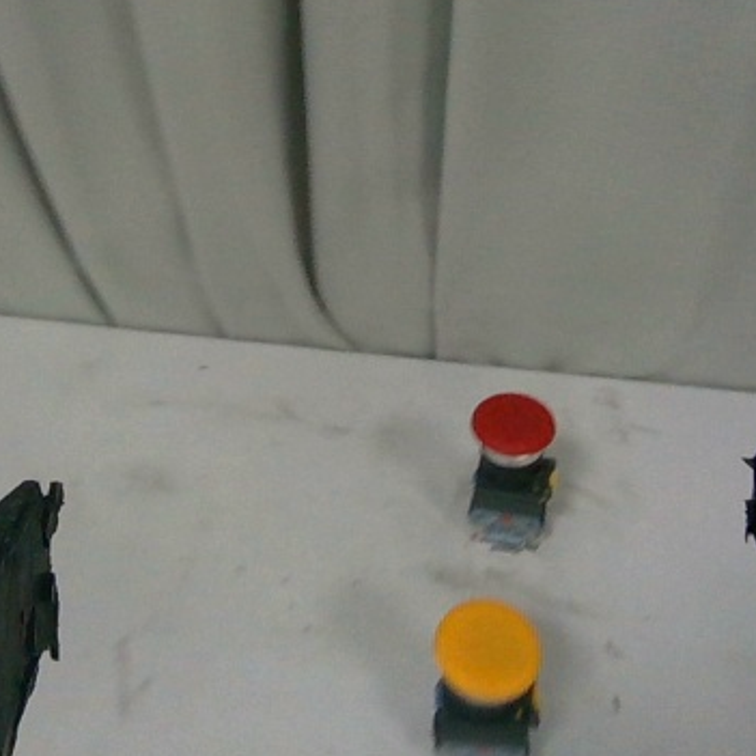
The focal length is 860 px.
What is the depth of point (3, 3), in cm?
42.5
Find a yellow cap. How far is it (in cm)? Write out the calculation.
Pixel: (485, 638)
Edges: (488, 599), (488, 705)
Size in pixels = 705 − 599 = 106 px
Real size ≈ 3.7 cm
Distance from the camera = focal length × real size ÷ size in pixels = 860 × 3.7 ÷ 106 = 30.0 cm
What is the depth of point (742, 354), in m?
0.462
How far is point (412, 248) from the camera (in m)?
0.469
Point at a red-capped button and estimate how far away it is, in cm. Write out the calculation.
Pixel: (509, 423)
Edges: (472, 424), (554, 424)
Size in pixels = 554 − 472 = 82 px
Real size ≈ 3.7 cm
Distance from the camera = focal length × real size ÷ size in pixels = 860 × 3.7 ÷ 82 = 38.8 cm
